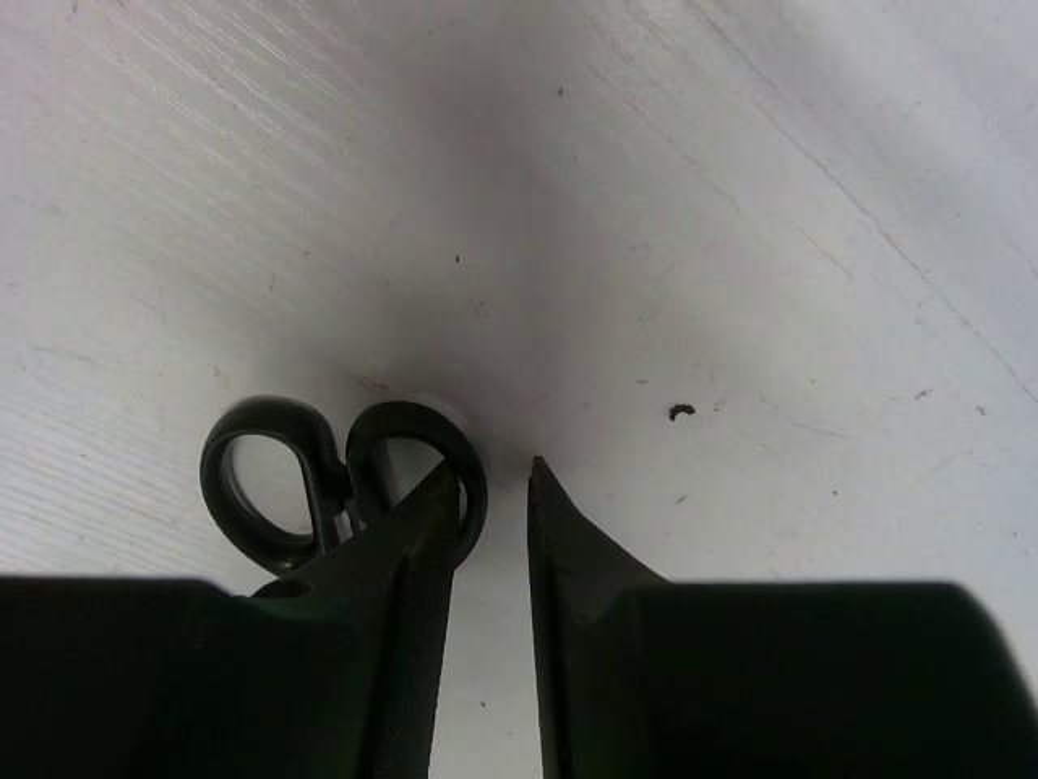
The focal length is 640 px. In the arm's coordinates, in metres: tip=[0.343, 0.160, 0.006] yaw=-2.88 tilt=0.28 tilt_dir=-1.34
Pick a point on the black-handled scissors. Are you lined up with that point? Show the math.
Black-handled scissors: pixel (351, 486)
Going straight down, the gripper lands at: (492, 469)
Error right in the image ≈ -0.033 m
Error up in the image ≈ -0.002 m
Image right, in the arm's axes = (cos(yaw), sin(yaw)) = (cos(-2.88), sin(-2.88)) = (-0.966, -0.259)
Image up, in the arm's axes = (-sin(yaw), cos(yaw)) = (0.259, -0.966)
Move = error right · image right + error up · image up = -0.033 · (-0.966, -0.259) + (-0.002) · (0.259, -0.966) = (0.031, 0.010) m
New position = tip + move = (0.343, 0.160) + (0.031, 0.010) = (0.374, 0.170) m
Distance to move = √(0.031² + 0.010²) = 0.033 m
Lined up (within 0.02 m)? 0.033 ≥ 0.02, so no
